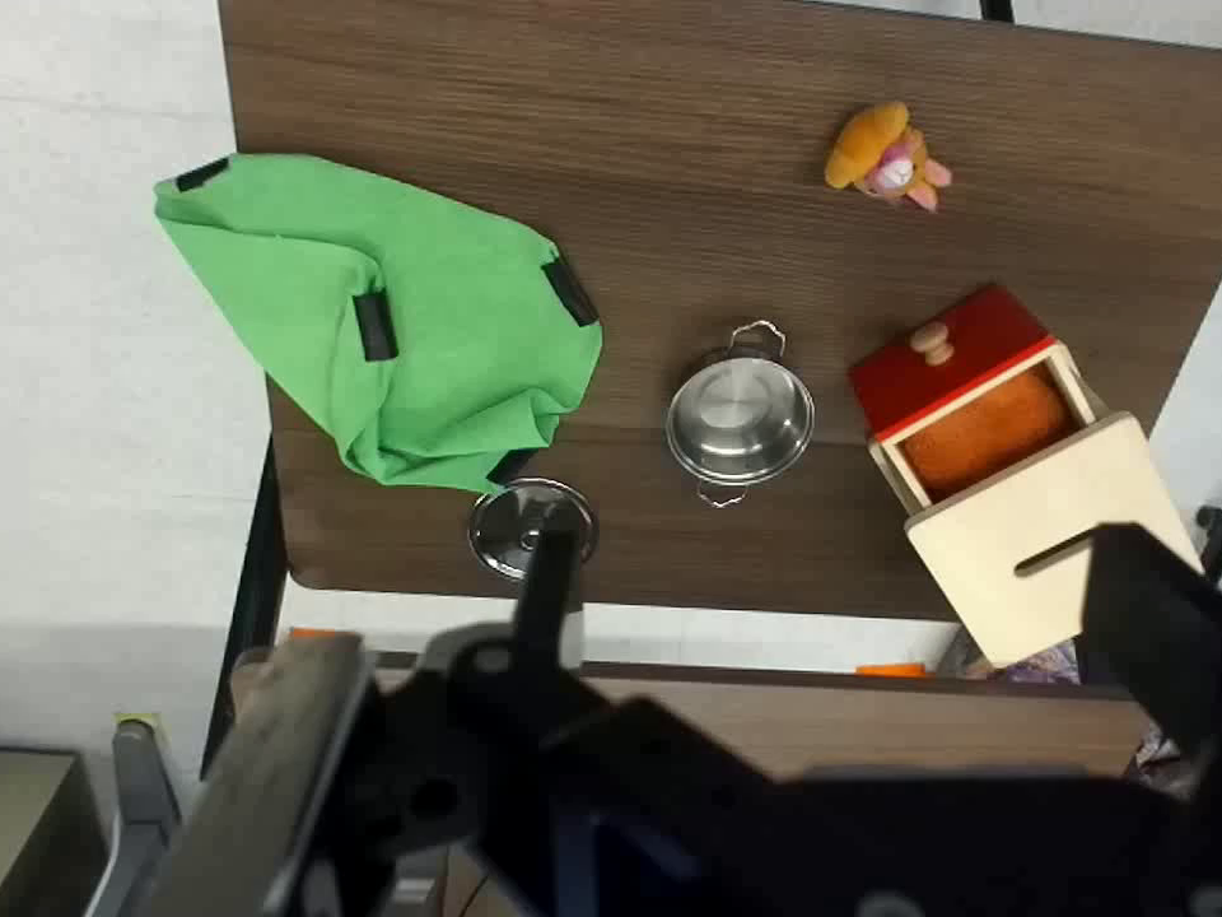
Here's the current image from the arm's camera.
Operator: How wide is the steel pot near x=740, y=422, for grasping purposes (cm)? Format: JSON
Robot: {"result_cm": 9.7}
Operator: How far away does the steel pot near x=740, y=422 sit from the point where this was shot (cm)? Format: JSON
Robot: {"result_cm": 64.0}
